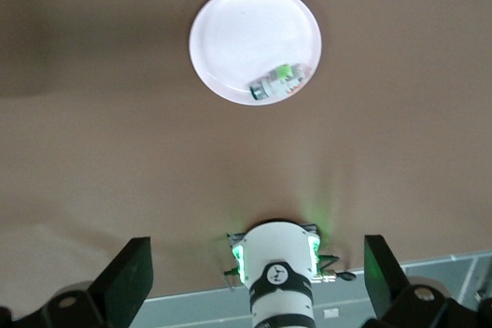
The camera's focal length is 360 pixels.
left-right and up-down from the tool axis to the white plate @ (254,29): left 25 mm, then up 133 mm
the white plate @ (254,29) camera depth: 508 mm
